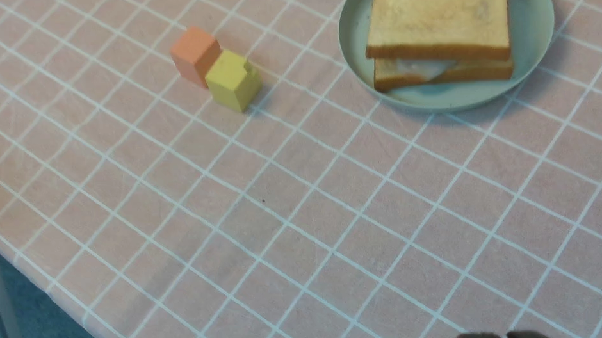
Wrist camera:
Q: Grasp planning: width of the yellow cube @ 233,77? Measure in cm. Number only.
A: 4.7
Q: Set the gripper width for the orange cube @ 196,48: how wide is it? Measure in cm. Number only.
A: 4.1
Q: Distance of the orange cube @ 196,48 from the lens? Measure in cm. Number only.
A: 55.5
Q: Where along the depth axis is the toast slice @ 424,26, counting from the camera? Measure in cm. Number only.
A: 49.6
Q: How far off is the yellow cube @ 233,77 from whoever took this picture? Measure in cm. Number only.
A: 53.5
